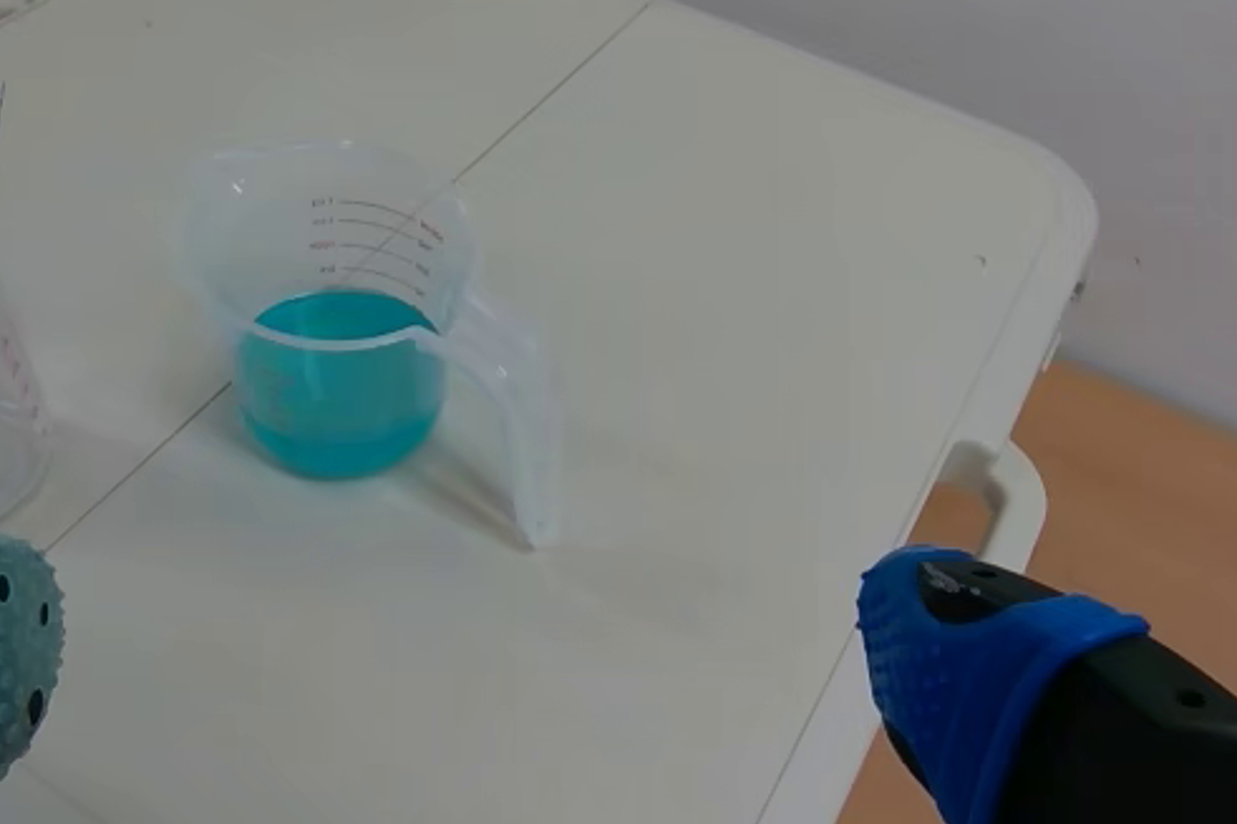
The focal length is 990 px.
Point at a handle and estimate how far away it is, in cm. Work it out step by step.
Location: (1003, 480)
Opposite edges: (972, 443), (1029, 555)
Apparent size = sqrt((1029 - 972)^2 + (555 - 443)^2) = 126 px
Physical size ≈ 5.1 cm
Distance from the camera = focal length * physical size / apparent size = 990 * 5.1 / 126 = 40.1 cm
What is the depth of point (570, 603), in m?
0.350
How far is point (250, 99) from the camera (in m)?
0.484
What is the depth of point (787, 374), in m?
0.418
